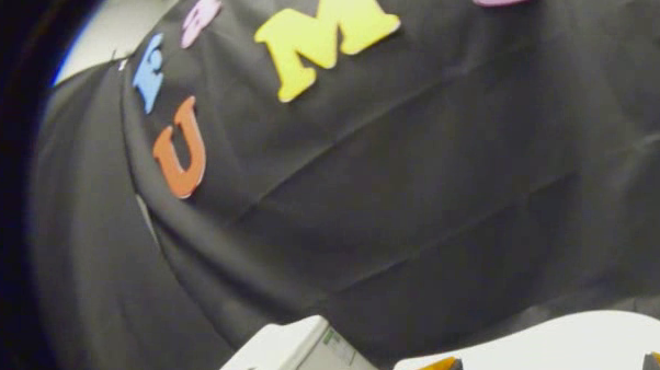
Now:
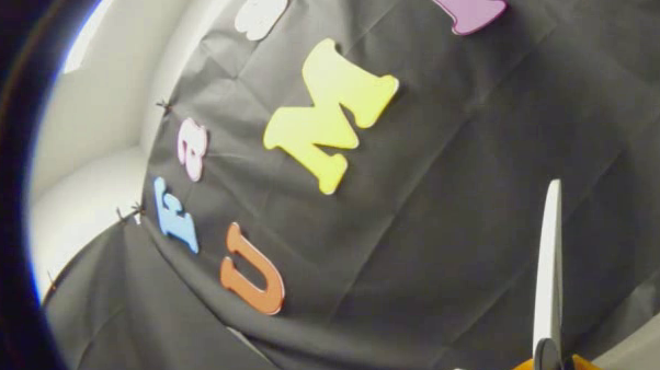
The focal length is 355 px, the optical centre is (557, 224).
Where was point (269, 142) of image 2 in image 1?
[260, 36]
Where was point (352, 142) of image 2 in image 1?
[328, 63]
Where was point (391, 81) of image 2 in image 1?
[394, 21]
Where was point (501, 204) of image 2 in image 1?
[429, 175]
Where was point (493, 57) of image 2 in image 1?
[496, 36]
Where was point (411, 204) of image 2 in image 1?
[349, 144]
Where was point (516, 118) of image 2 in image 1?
[485, 101]
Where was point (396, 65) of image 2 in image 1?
[406, 8]
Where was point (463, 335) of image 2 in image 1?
[347, 288]
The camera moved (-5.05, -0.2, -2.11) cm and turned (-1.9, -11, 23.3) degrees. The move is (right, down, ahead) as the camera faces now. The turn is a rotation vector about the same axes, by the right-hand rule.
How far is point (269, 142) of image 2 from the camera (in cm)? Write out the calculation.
In image 1: (260, 36)
Lens distortion: too large to triangulate
Depth by eye ≈ 77.4 cm
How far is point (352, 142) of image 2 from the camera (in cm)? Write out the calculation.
In image 1: (328, 63)
Lens distortion: too large to triangulate
Depth by eye ≈ 81.9 cm
